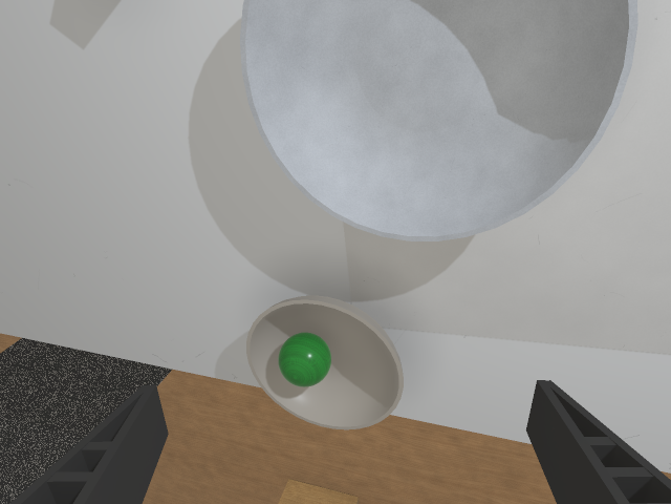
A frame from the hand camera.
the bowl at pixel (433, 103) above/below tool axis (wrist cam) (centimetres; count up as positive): +3.4
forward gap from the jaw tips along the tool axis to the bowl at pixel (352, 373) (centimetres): 21.5
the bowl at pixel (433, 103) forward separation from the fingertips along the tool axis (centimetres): 19.2
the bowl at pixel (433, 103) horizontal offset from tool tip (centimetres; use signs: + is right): +5.1
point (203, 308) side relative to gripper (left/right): left
